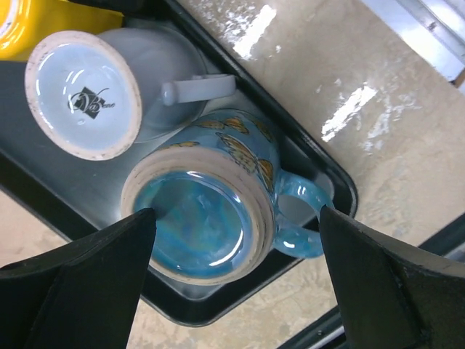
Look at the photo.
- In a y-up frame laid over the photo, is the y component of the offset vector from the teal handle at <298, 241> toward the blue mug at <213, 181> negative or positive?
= positive
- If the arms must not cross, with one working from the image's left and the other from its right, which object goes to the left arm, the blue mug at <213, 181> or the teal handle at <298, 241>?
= the blue mug
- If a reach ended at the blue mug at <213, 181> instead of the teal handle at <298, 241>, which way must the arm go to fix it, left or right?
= right
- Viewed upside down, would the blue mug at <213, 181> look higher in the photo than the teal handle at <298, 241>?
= no
